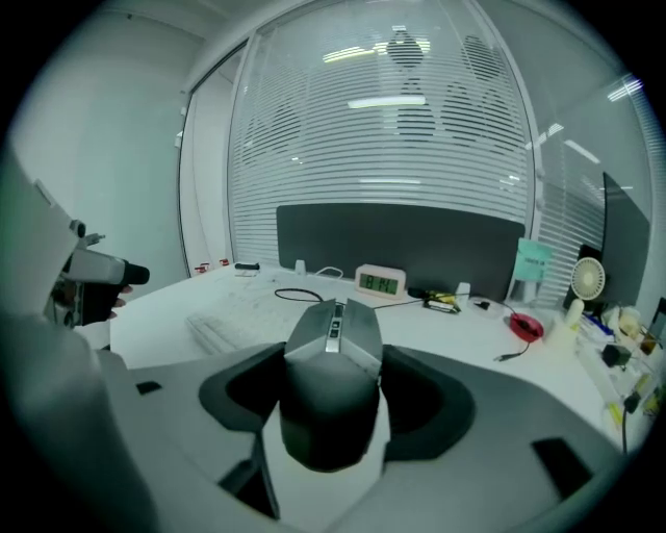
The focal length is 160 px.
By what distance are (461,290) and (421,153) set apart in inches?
16.66

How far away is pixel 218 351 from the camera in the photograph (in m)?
0.195

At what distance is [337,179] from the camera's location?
491 mm

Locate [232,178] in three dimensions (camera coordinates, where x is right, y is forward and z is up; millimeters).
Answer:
(-519, 655, 449)

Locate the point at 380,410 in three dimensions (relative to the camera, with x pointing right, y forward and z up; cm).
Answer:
(5.3, 14.2, -16.9)

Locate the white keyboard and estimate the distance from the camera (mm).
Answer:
(225, 327), 247 mm

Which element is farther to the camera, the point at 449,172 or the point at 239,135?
the point at 239,135

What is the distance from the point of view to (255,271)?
592mm

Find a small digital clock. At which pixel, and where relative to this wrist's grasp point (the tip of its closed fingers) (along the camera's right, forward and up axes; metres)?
(379, 279), offset (0.128, 0.308, 0.018)

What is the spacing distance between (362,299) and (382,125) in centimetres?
54.7

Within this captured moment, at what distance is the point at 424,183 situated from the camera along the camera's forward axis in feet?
1.309

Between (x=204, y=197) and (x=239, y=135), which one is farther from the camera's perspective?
(x=204, y=197)

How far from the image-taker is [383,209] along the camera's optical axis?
1.346 ft

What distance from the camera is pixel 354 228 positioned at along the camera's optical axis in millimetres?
456

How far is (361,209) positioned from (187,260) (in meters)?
1.630

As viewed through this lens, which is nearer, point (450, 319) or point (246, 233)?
point (450, 319)

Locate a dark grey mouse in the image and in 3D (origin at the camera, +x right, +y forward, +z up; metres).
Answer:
(332, 384), at (-0.001, 0.078, -0.068)

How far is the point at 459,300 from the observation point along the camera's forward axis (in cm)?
37.0

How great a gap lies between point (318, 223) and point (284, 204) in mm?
207

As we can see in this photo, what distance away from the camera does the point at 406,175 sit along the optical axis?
16.21 inches
